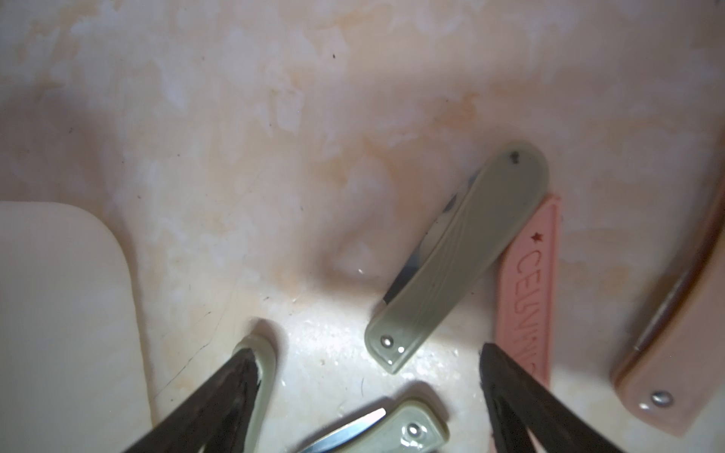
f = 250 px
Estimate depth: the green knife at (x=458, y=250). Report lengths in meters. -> 0.103 meters
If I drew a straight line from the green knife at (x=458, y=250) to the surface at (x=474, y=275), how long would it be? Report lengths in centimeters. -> 1.1 centimeters
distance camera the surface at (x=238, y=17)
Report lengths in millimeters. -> 118 millimeters
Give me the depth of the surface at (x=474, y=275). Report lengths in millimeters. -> 102 millimeters
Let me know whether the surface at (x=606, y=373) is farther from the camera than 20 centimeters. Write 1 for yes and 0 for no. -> 0
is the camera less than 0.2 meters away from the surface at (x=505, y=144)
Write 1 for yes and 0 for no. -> 1
